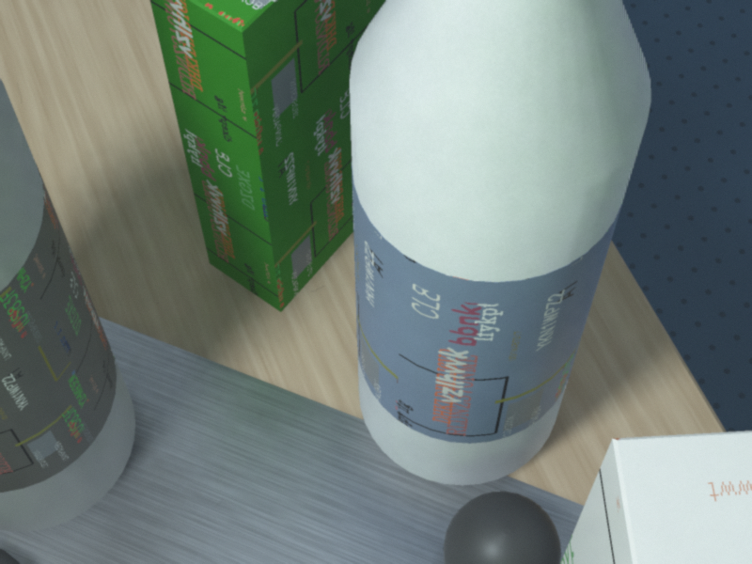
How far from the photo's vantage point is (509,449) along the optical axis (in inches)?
17.37

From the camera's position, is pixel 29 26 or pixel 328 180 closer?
pixel 328 180

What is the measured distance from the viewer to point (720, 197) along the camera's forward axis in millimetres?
1245

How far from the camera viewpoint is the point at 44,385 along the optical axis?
14.90 inches

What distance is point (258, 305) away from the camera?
1.650ft

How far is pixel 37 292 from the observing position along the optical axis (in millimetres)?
348

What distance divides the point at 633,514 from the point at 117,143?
34.3 cm

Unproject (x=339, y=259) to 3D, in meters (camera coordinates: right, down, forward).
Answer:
(-0.015, -0.009, 0.513)

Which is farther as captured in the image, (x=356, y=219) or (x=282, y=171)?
(x=282, y=171)

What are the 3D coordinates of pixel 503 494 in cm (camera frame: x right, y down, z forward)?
(4.3, 7.2, 42.7)

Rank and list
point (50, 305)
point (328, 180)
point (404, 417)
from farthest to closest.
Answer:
point (328, 180) > point (404, 417) > point (50, 305)

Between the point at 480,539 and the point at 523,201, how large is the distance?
0.502 feet

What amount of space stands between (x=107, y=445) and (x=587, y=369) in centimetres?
18.3

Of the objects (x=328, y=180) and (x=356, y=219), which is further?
(x=328, y=180)

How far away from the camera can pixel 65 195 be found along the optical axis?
0.529 m

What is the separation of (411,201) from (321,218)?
0.565 ft

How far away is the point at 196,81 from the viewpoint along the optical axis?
39.7 centimetres

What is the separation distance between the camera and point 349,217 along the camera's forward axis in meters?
0.506

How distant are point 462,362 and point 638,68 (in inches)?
4.28

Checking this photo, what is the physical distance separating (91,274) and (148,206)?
38mm

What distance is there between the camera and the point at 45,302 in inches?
13.98

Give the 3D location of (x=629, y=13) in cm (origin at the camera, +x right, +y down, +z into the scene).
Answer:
(27.3, -28.9, 136.3)

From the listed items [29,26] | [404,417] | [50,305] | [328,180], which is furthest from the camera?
[29,26]
